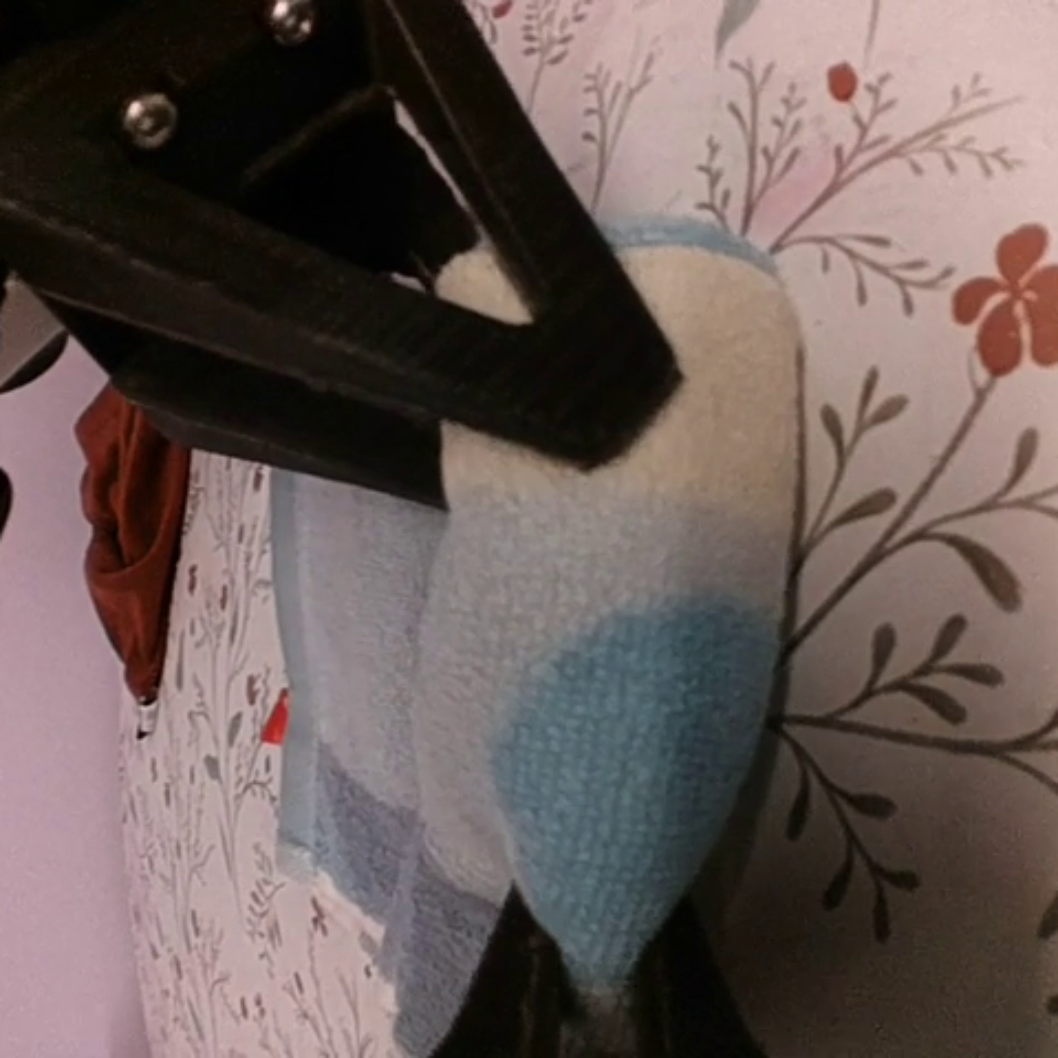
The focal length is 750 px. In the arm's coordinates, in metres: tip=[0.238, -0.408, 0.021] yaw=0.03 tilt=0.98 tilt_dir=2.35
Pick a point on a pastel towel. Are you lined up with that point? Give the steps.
Pastel towel: pixel (530, 673)
Spot straight below the gripper: (672, 876)
Gap right in the picture ≈ 0.014 m, after correcting for the viewing angle (in raw pixels, the point is left of the landing spot)
Gap up in the picture ≈ 0.032 m
Picture right, in the arm's axes = (cos(yaw), sin(yaw)) = (cos(0.03), sin(0.03)) = (1.000, 0.030)
Picture up, in the arm's axes = (-sin(yaw), cos(yaw)) = (-0.030, 1.000)
Move = gap right × picture right + gap up × picture up = 0.014 × (1.000, 0.030) + 0.032 × (-0.030, 1.000) = (0.013, 0.032) m
New position = tip + move = (0.238, -0.408) + (0.013, 0.032) = (0.251, -0.376) m
Length of the move = √(0.013² + 0.032²) = 0.035 m
Lined up (within 0.02 m)? 0.035 ≥ 0.02, so no
